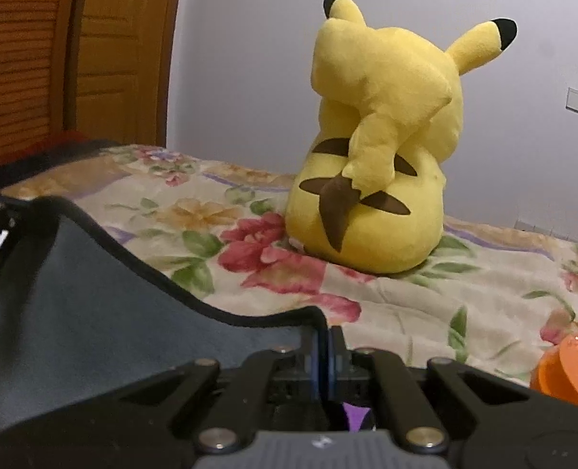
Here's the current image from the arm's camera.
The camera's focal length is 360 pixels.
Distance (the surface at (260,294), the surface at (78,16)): 84.8 cm.
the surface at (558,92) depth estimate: 99.8 cm.
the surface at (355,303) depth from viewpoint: 41.7 cm.
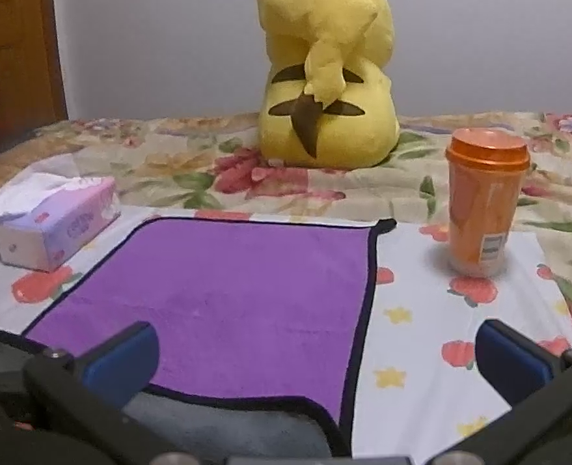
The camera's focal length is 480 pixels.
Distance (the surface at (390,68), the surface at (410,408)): 155.1 cm.
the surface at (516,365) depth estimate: 10.1 cm.
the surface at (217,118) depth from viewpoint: 109.5 cm.
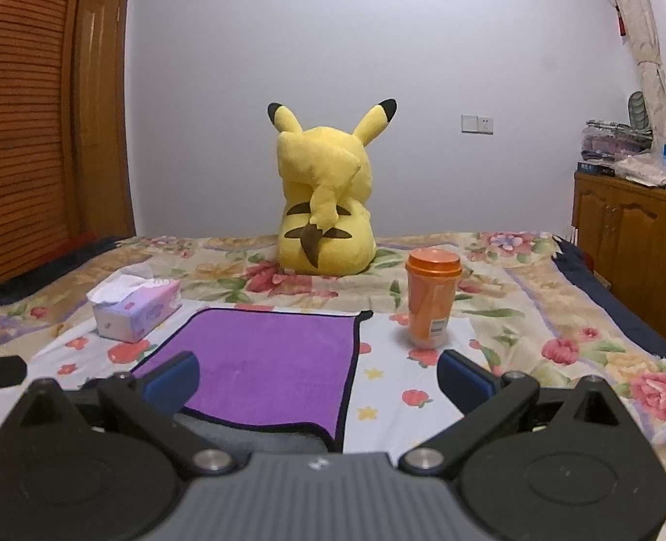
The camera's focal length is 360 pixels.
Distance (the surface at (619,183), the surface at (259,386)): 161.6 cm.
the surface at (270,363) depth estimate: 47.0 cm.
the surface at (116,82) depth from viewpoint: 161.5 cm.
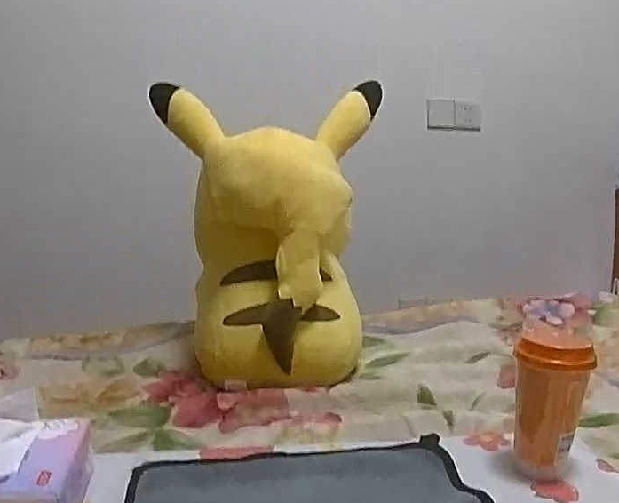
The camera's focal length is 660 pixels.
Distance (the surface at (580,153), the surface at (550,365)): 163.4 cm.
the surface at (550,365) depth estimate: 56.5 cm.
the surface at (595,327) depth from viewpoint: 113.4 cm.
